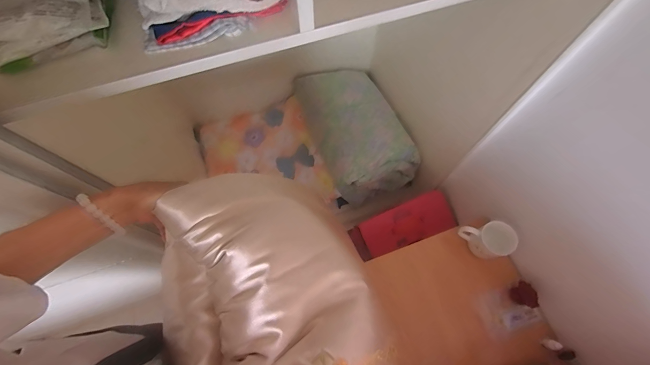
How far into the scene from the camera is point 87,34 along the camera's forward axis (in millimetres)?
372

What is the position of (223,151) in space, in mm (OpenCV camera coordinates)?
(-435, -131, 1280)

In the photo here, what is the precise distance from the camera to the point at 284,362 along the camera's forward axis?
323mm

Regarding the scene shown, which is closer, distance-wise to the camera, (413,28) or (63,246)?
(63,246)

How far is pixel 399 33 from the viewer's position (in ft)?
3.514

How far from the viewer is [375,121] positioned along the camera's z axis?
105.4cm

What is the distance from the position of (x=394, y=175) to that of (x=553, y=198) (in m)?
0.454

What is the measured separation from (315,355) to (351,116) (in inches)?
33.63

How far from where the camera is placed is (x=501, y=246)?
28.22 inches

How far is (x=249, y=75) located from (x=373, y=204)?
695 mm

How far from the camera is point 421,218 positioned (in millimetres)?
1001

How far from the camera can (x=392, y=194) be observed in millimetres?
1186

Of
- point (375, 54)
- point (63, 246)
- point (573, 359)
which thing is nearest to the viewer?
point (63, 246)

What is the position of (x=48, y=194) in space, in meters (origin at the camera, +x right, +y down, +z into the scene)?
(-0.347, 0.014, 0.377)

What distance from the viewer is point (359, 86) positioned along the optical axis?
114.3 centimetres

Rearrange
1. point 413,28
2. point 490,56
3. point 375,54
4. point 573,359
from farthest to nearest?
point 375,54 > point 413,28 > point 490,56 > point 573,359

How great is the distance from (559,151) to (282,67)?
0.938 metres

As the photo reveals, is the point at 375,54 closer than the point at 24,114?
No

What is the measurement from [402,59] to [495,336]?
92.5 centimetres

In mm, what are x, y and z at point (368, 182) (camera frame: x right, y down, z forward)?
(149, 1, 1021)

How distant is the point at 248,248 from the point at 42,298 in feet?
0.641

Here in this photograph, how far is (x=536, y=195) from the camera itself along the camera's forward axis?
0.858 meters

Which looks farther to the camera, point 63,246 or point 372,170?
point 372,170
